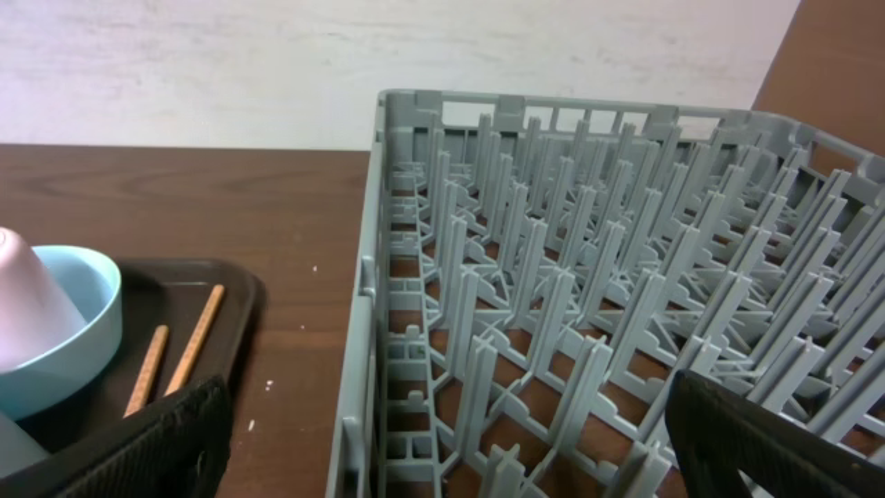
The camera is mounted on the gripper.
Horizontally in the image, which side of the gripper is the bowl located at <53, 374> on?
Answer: left
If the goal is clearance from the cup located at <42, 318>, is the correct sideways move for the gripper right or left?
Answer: right
